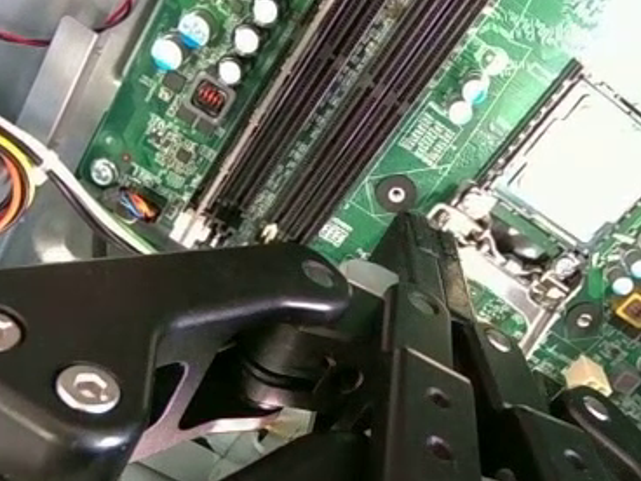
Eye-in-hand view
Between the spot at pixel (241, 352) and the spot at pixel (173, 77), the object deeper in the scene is the spot at pixel (173, 77).
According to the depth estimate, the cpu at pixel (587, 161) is 18.9cm from the camera.
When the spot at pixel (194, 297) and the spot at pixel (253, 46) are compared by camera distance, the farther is the spot at pixel (253, 46).
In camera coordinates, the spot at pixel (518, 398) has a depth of 10.7cm.
